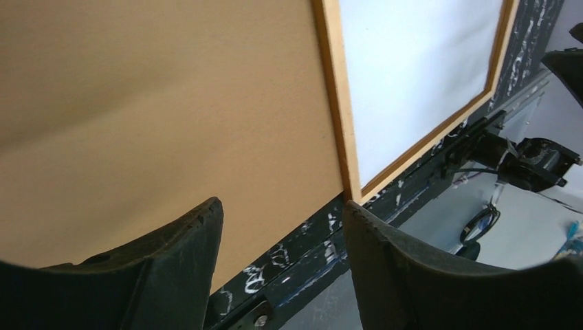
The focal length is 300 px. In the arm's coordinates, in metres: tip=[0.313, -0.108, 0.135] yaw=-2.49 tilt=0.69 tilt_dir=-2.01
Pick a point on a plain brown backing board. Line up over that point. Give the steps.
Plain brown backing board: at (164, 113)
Where the gripper would land: (193, 123)
Error right in the image ≈ -0.019 m
Error up in the image ≈ 0.013 m
Image right, in the arm's axes = (cos(yaw), sin(yaw)) = (cos(-2.49), sin(-2.49)) = (-0.795, -0.606)
Image up, in the arm's axes = (-sin(yaw), cos(yaw)) = (0.606, -0.795)
Move = error right × image right + error up × image up = -0.019 × (-0.795, -0.606) + 0.013 × (0.606, -0.795) = (0.023, 0.001) m
Target = tip + move = (0.313, -0.108) + (0.023, 0.001) = (0.336, -0.107) m
Length of the move = √(0.023² + 0.001²) = 0.023 m
Lined up to begin with (within 0.02 m)? 0.023 ≥ 0.02, so no
